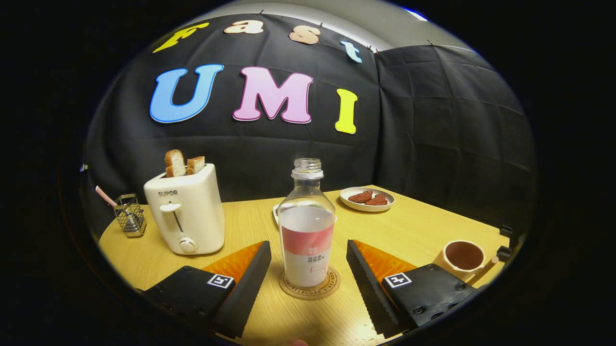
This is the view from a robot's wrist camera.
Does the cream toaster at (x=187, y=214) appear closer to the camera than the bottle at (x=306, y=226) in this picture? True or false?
False.

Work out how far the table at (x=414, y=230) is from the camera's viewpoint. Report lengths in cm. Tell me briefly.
The table at (x=414, y=230) sits 34.3 cm from the camera.

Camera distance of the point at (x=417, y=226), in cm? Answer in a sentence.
The point at (x=417, y=226) appears at a camera distance of 36.2 cm.

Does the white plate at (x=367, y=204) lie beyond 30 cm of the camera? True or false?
True.

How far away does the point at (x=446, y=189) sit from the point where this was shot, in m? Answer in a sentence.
Looking through the camera, the point at (x=446, y=189) is about 0.708 m away.

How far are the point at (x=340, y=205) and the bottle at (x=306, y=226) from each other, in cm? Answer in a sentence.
The segment joining the point at (x=340, y=205) and the bottle at (x=306, y=226) has a length of 37.1 cm.

